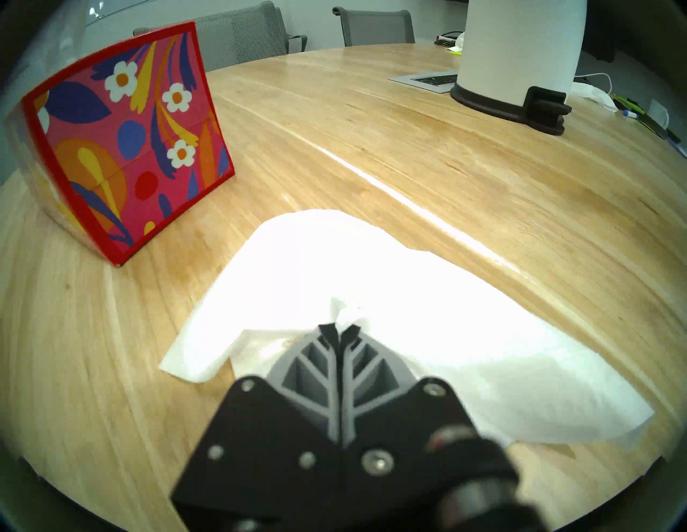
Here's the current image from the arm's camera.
Comparing pixel (117, 236) with pixel (270, 94), the object at greater depth is pixel (270, 94).
Looking at the red floral tissue box located at (126, 148) and pixel (146, 488), what sits nearer the lens is pixel (146, 488).
The picture puts the white tissue located at (409, 297) at a depth of 12.9 cm.
Between pixel (468, 56) and pixel (579, 412), the one that comes first in depth is pixel (579, 412).
Out of pixel (409, 320) and pixel (403, 98), the one further from the camera is pixel (403, 98).
